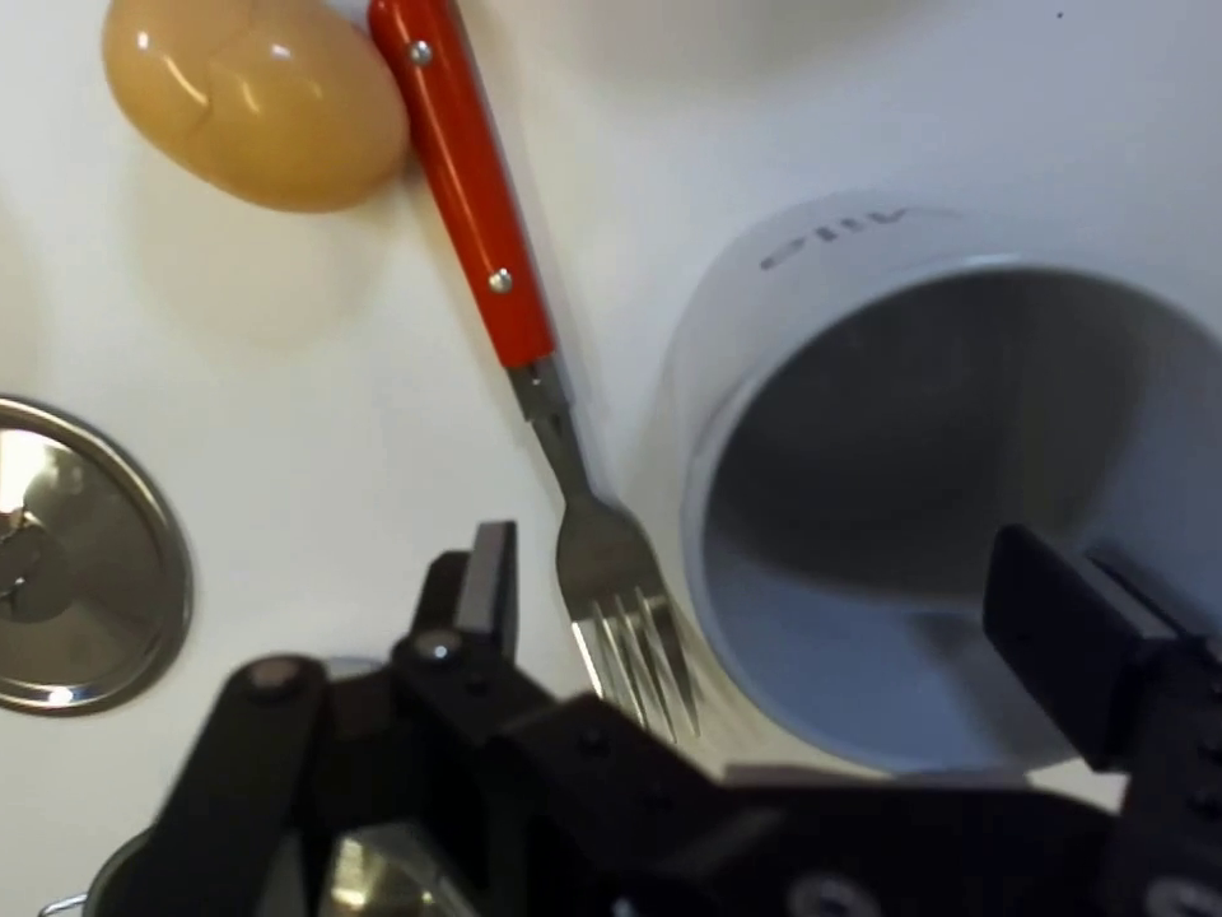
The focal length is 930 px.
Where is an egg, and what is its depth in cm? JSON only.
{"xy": [257, 102], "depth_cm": 18.1}
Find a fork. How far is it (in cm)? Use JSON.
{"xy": [607, 562], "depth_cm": 24.6}
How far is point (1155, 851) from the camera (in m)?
0.078
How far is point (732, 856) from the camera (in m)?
0.077
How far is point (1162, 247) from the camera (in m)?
0.208
